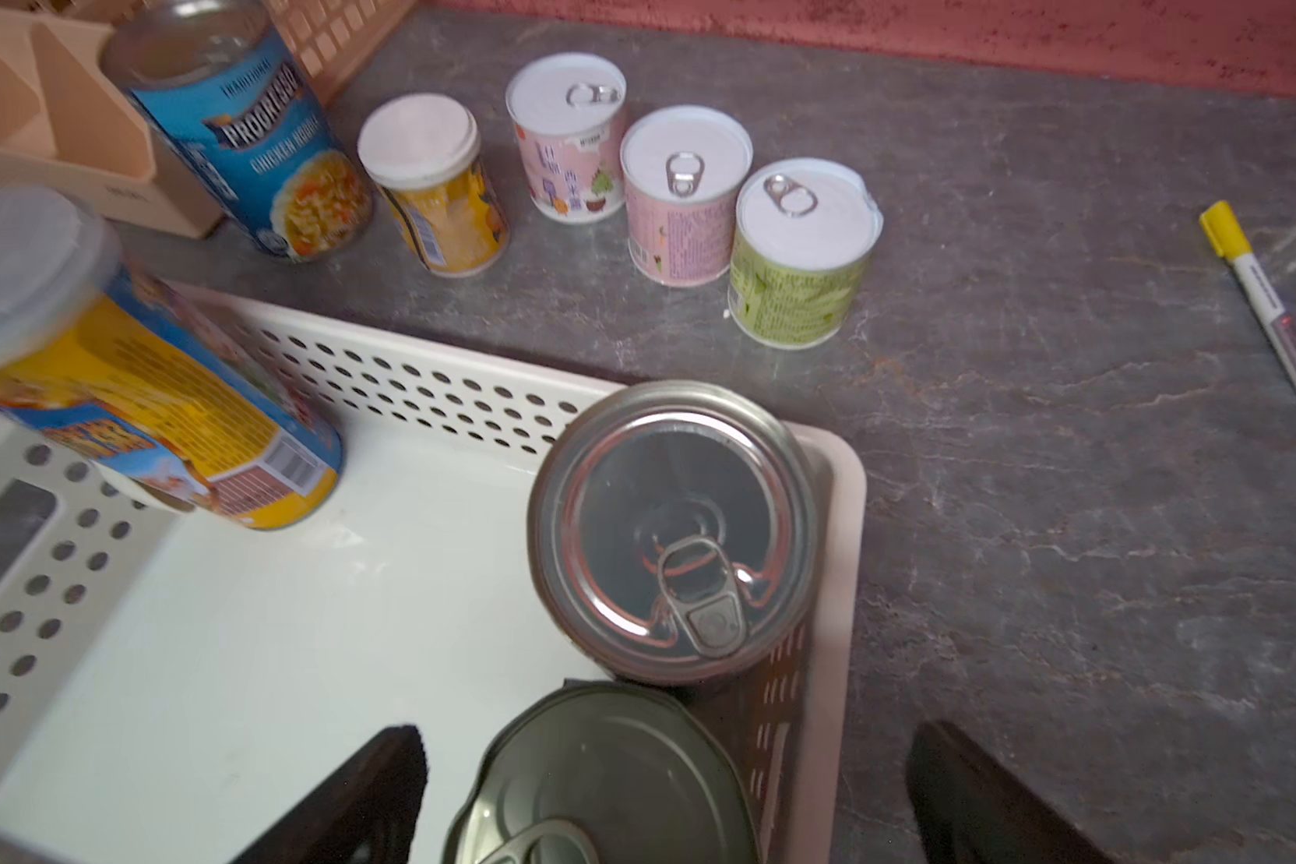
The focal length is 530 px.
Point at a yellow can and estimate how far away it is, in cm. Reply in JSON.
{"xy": [420, 138], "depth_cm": 29.3}
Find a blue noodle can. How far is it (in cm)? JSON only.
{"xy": [197, 60], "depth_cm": 27.2}
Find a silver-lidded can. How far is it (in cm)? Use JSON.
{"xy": [675, 523], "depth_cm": 15.5}
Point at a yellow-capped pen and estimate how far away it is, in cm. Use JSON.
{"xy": [1225, 235], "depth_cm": 32.5}
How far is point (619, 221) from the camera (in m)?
0.36
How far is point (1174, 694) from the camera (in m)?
0.23
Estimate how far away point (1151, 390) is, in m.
0.29
